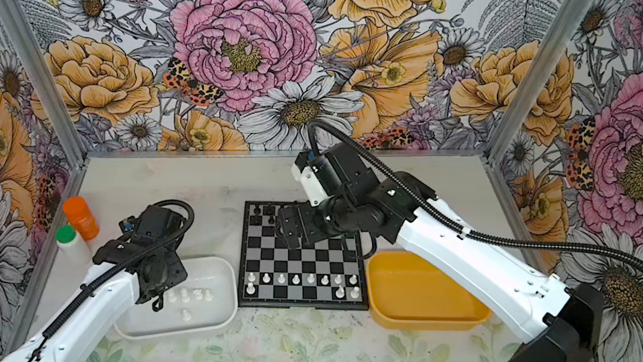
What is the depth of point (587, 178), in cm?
92.8
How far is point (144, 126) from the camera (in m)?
1.220
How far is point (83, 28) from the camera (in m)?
1.001
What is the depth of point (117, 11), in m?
0.967
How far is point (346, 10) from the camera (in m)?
0.971
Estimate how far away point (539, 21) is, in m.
0.995
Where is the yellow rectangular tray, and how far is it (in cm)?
(393, 288), 99.1 cm
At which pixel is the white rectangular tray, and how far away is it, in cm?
(206, 301), 94.1 cm
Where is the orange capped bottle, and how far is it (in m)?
(77, 209), 0.978 m
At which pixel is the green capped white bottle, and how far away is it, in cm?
(73, 249), 95.3 cm
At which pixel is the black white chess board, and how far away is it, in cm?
(328, 274), 96.4 cm
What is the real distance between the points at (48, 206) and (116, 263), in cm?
67.1
